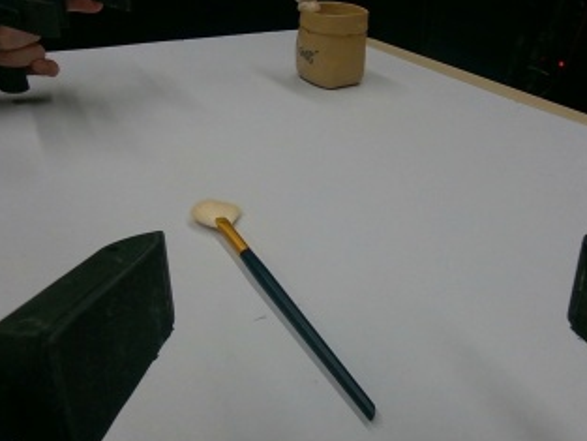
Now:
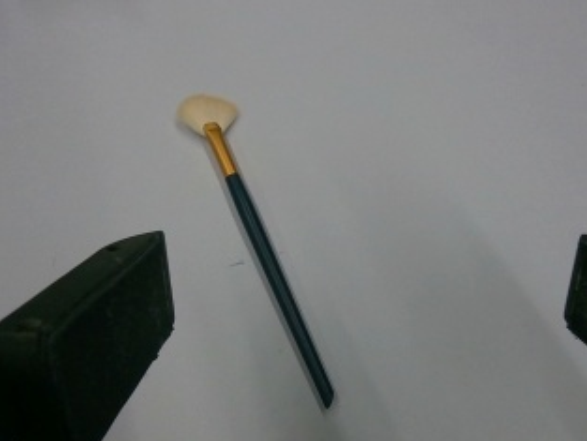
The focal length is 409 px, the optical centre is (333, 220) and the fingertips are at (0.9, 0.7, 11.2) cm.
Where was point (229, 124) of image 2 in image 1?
[236, 219]
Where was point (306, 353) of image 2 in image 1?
[342, 378]
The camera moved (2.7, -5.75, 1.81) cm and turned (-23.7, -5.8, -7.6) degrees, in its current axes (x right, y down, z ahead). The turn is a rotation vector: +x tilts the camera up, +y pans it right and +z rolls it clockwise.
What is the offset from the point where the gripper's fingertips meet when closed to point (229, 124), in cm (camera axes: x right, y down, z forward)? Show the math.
Same point in image 1: (236, 219)
Lens distortion: small
Corrected for the turn = (236, 219) rotated by (23.7, 5.8, 7.6) degrees = (285, 30)
Parallax in y = 30 - 124 = -94 px
Pixels from centre = 30 - 220 = -190 px
Depth = (focal length * move down - pixels from centre * move ahead) / parallax = (409 * (-5.75) - (-190) * 1.81) / (-94) = (-2351.75 - (-343.9)) / (-94) = -2007.85 / (-94) = 21.4 cm
Right of the camera = (x - centre x) * depth / focal length = (229 - 333) * 21.4 / 409 = -5.4 cm
Down from the camera = (y - centre y) * depth / focal length = (124 - 220) * 21.4 / 409 = -5.0 cm
Offset = (right, down, depth) - fingertips = (-5.4, -5.0, 21.4) - (0.9, 0.7, 11.2) = (-6.3, -5.7, 10.2) cm
Between the fingers? no
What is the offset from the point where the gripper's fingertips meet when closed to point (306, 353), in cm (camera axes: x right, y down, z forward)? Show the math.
Same point in image 1: (342, 378)
Lens distortion: small
Corrected for the turn = (342, 378) rotated by (23.7, 5.8, 7.6) degrees = (373, 205)
Parallax in y = 205 - 353 = -148 px
Pixels from centre = 205 - 220 = -15 px
Depth = (focal length * move down - pixels from centre * move ahead) / parallax = (409 * (-5.75) - (-15) * 1.81) / (-148) = (-2351.75 - (-27.15)) / (-148) = -2324.6 / (-148) = 15.7 cm
Right of the camera = (x - centre x) * depth / focal length = (306 - 333) * 15.7 / 409 = -1.0 cm
Down from the camera = (y - centre y) * depth / focal length = (353 - 220) * 15.7 / 409 = 5.1 cm
Offset = (right, down, depth) - fingertips = (-1.0, 5.1, 15.7) - (0.9, 0.7, 11.2) = (-1.9, 4.4, 4.5) cm
Between the fingers? no
